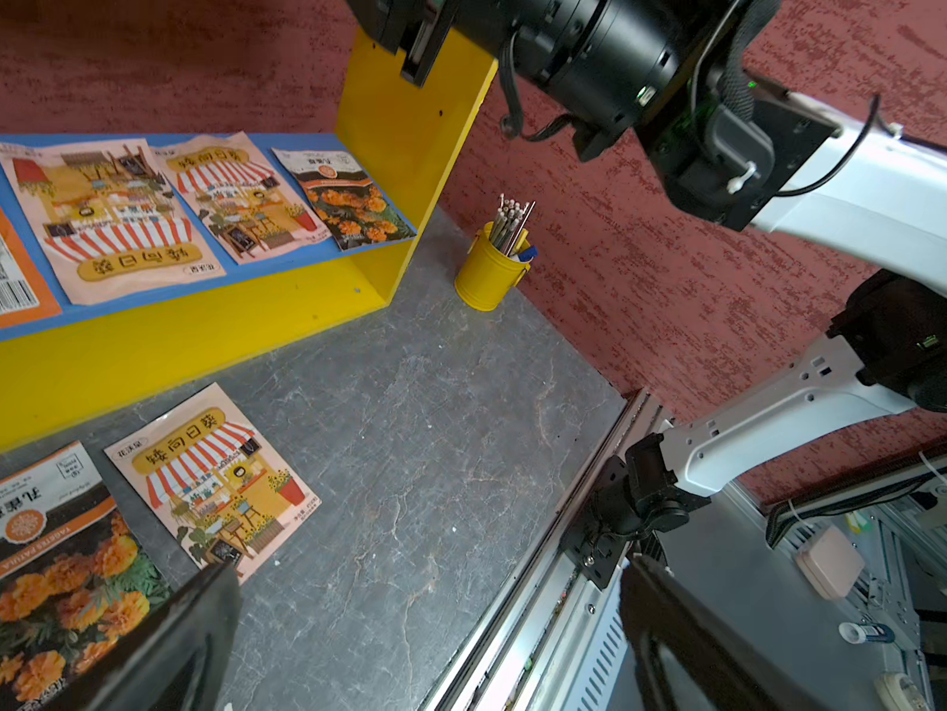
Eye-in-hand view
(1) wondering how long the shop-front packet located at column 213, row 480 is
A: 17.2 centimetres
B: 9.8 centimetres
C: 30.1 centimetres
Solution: A: 17.2 centimetres
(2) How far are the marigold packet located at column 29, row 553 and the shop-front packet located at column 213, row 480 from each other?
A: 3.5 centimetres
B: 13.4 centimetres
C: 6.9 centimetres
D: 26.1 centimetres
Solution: B: 13.4 centimetres
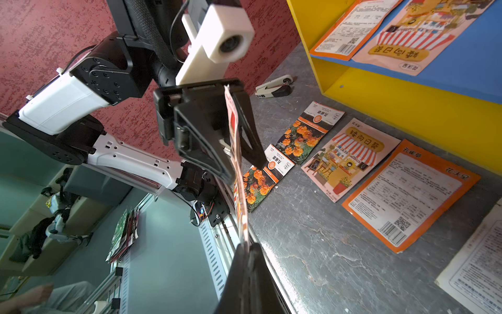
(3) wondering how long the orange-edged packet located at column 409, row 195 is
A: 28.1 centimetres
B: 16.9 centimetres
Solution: B: 16.9 centimetres
